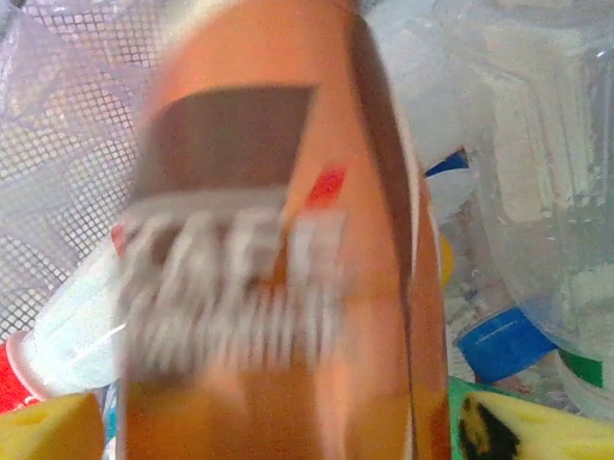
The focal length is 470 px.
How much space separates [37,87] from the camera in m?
0.149

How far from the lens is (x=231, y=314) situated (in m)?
0.068

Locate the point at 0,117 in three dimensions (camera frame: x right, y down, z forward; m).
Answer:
(-0.099, -0.036, 0.145)

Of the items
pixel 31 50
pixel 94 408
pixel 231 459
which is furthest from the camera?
pixel 31 50

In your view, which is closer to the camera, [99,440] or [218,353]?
[218,353]

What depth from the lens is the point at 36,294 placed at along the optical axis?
0.544 feet

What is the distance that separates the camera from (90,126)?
0.167 meters

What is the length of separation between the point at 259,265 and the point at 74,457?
5.0 cm

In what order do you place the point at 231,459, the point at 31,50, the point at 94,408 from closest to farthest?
the point at 231,459 → the point at 94,408 → the point at 31,50

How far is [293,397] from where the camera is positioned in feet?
0.215

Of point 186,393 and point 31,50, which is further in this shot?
point 31,50

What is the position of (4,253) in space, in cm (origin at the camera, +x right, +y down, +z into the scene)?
(-10.6, 0.8, 15.6)

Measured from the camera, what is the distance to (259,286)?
69mm

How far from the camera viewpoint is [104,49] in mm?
157

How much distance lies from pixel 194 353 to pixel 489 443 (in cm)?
5.5

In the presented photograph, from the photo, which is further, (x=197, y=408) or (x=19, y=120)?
(x=19, y=120)

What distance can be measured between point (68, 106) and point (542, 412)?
16.3cm

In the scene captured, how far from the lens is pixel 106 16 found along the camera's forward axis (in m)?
0.151

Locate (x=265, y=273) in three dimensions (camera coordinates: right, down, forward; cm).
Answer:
(-0.6, 0.6, 7.0)

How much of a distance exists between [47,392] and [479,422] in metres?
0.137

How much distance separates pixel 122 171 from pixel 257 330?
0.459 feet

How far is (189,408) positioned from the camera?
0.067 metres
